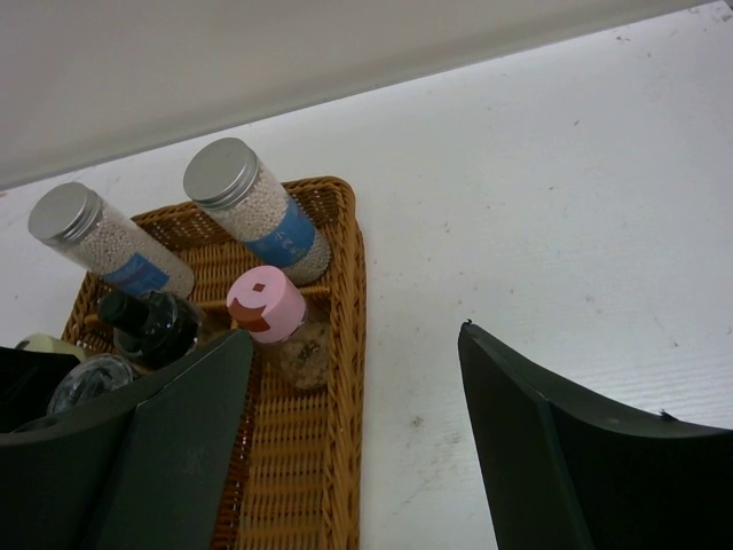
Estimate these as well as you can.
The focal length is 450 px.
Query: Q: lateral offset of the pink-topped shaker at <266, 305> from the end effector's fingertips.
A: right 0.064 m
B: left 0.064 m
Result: B
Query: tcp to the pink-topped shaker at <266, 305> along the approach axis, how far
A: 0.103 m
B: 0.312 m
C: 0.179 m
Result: A
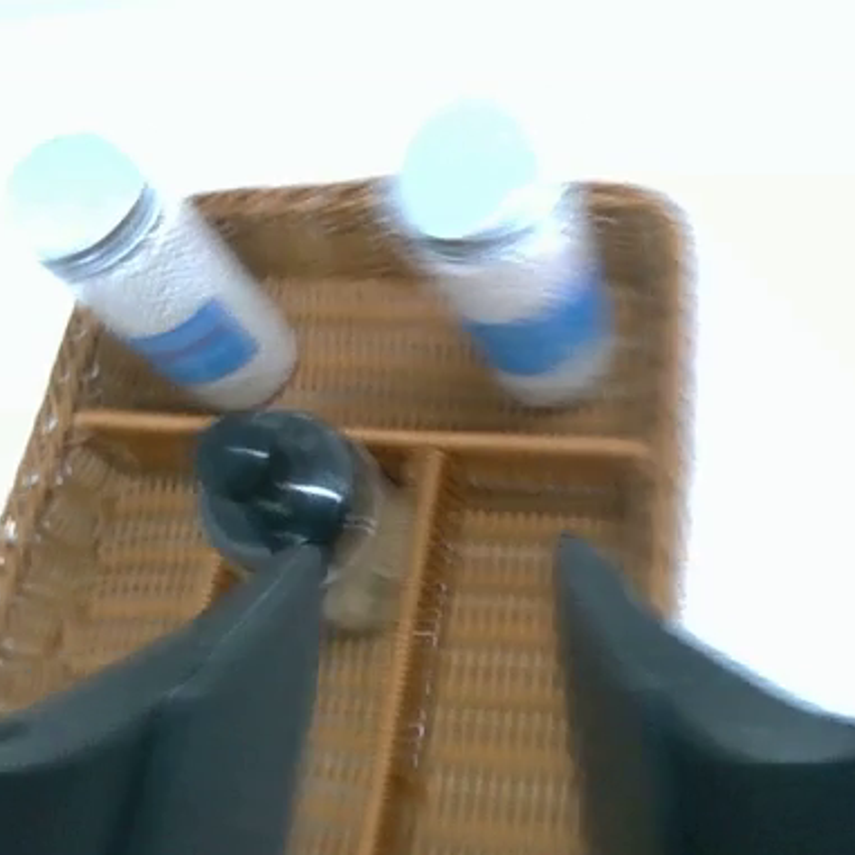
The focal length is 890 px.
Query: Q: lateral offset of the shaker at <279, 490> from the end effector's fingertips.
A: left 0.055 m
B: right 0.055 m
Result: A
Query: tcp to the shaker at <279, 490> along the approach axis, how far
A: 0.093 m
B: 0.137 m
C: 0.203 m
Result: A
